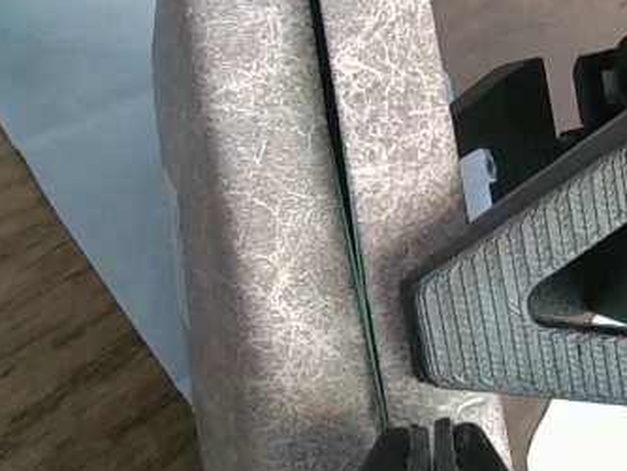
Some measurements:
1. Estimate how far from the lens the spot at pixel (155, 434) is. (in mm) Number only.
156
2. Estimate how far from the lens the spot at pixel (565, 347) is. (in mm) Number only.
92
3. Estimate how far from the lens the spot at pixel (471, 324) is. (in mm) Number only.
91
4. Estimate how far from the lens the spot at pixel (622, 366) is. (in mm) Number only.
93
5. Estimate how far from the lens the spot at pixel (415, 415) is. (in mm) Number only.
97
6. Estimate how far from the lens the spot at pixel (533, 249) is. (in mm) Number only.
91
